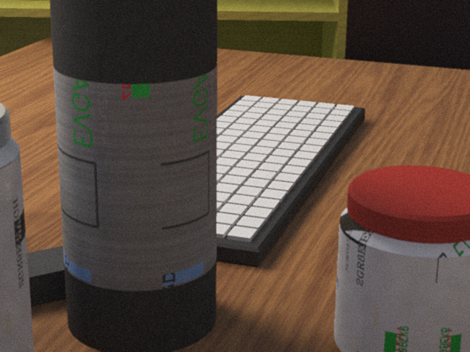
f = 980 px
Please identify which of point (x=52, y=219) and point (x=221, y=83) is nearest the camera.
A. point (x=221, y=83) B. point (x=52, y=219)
B
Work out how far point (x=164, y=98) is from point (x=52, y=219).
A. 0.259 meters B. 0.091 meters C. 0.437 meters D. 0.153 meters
A
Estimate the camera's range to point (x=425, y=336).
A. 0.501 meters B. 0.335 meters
A
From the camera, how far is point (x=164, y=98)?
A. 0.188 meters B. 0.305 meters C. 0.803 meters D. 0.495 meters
D
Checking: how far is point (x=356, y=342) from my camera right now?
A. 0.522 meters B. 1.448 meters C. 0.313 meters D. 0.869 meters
A
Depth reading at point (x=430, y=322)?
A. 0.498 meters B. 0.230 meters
A
